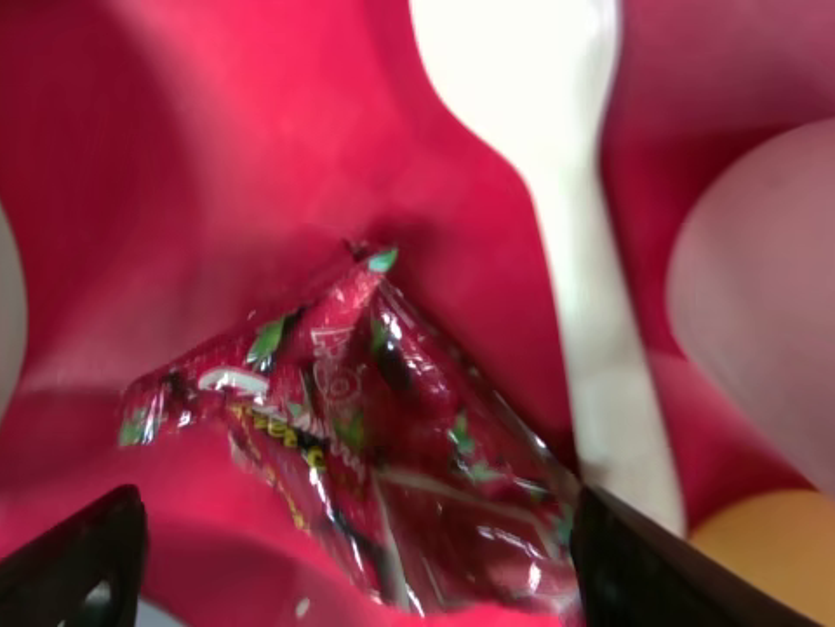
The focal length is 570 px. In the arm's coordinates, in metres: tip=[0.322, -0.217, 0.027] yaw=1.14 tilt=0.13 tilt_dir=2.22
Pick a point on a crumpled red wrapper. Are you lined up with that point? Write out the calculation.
Crumpled red wrapper: at (364, 434)
Spot straight below the gripper: (355, 463)
Gap right in the picture: about 0.002 m
Gap up in the picture: about 0.005 m
Picture right, in the arm's axes = (cos(yaw), sin(yaw)) = (cos(1.14), sin(1.14)) = (0.418, 0.909)
Picture up, in the arm's axes = (-sin(yaw), cos(yaw)) = (-0.909, 0.418)
Move = gap right * picture right + gap up * picture up = 0.002 * (0.418, 0.909) + 0.005 * (-0.909, 0.418) = (-0.004, 0.004) m
Goal = tip + move = (0.322, -0.217) + (-0.004, 0.004) = (0.318, -0.213) m
Length of the move = sqrt((-0.004)^2 + 0.004^2) = 0.006 m
Lined up (within 0.02 m)? 0.006 < 0.02, so yes
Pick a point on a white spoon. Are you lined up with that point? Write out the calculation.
White spoon: at (555, 175)
Spot straight below the gripper: (355, 463)
Gap right in the picture: about 0.037 m
Gap up in the picture: about 0.053 m
Picture right, in the arm's axes = (cos(yaw), sin(yaw)) = (cos(1.14), sin(1.14)) = (0.418, 0.909)
Picture up, in the arm's axes = (-sin(yaw), cos(yaw)) = (-0.909, 0.418)
Move = gap right * picture right + gap up * picture up = 0.037 * (0.418, 0.909) + 0.053 * (-0.909, 0.418) = (-0.033, 0.056) m
Goal = tip + move = (0.322, -0.217) + (-0.033, 0.056) = (0.289, -0.161) m
Length of the move = sqrt((-0.033)^2 + 0.056^2) = 0.065 m
Lined up (within 0.02 m)? 0.065 >= 0.02, so no
